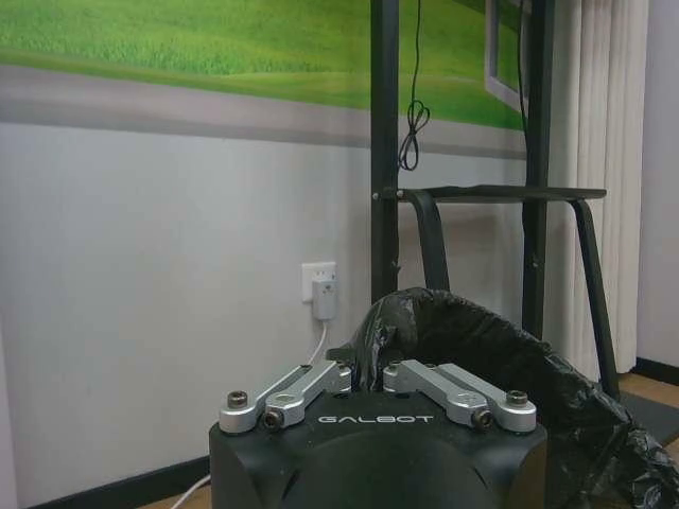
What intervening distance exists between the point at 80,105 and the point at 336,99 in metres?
0.493

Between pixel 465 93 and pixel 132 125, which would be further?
pixel 465 93

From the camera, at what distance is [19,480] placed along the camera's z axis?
69.5 centimetres

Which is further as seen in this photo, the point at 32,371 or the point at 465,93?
the point at 465,93

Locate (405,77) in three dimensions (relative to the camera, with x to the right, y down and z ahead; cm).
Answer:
(15.8, -44.4, 100.9)

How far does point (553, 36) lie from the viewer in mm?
1077

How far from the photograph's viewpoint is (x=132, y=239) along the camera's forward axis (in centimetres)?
74.6

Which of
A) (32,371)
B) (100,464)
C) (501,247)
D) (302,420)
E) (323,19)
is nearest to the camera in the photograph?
(302,420)

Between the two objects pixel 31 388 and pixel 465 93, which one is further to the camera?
pixel 465 93

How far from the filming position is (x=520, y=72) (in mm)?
1173

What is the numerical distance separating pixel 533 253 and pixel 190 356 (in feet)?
2.944

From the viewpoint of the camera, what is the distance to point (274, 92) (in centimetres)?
84.9

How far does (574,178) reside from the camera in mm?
1147

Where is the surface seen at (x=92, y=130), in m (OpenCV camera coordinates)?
(-0.417, -0.220, 0.700)

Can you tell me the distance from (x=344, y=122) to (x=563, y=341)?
87.3 centimetres

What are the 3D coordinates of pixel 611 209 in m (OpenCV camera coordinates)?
(0.807, -0.156, 1.238)

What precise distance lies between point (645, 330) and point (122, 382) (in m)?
1.525

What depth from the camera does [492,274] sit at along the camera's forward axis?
1224 millimetres

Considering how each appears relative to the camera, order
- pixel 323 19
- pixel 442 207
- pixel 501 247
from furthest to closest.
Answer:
pixel 501 247 → pixel 442 207 → pixel 323 19

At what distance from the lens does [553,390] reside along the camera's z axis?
0.281 m

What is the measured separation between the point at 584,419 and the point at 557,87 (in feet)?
3.773

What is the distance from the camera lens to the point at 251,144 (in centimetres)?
83.6

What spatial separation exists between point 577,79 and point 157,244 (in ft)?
3.724
